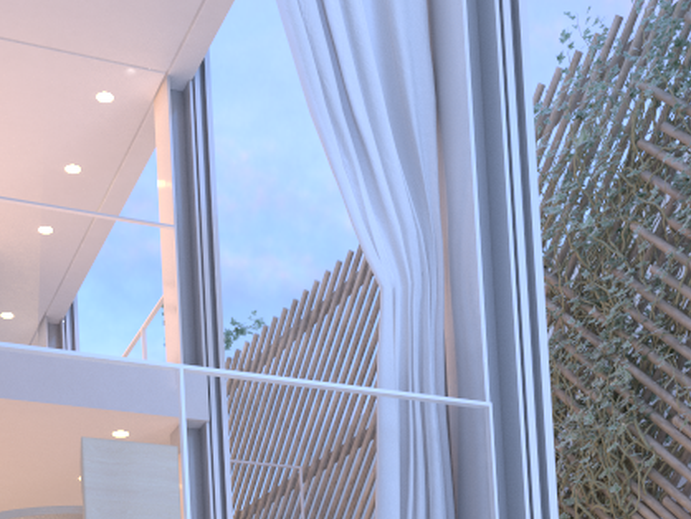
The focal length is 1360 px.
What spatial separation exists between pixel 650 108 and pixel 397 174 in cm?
264

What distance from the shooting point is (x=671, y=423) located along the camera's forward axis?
16.5 ft

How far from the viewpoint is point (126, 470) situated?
8.81 feet

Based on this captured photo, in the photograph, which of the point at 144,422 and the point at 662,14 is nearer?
the point at 144,422

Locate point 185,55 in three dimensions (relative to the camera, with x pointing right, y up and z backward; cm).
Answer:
(-53, 61, -516)

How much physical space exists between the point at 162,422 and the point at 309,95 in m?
1.81

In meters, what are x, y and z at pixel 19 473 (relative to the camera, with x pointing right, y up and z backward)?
(-1.18, -0.71, -5.07)

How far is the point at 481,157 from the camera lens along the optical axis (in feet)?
10.7

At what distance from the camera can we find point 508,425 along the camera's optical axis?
9.78ft

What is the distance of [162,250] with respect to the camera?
16.7 ft

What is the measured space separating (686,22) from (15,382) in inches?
104

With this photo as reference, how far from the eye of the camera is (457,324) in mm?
3092

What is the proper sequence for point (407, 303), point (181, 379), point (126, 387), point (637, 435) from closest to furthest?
point (181, 379) < point (407, 303) < point (126, 387) < point (637, 435)

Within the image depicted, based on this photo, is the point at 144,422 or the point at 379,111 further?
the point at 144,422

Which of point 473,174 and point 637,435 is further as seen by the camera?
point 637,435

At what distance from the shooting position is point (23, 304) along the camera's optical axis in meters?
6.61

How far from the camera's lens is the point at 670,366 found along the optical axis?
5093mm

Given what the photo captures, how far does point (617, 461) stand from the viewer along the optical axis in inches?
202

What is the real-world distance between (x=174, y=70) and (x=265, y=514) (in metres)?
3.04

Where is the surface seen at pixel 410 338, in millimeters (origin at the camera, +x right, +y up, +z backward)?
(137, -154, -3046)

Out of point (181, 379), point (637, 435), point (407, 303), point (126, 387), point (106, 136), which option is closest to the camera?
point (181, 379)

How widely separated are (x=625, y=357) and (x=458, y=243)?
2.32 metres

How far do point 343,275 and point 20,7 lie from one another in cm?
276
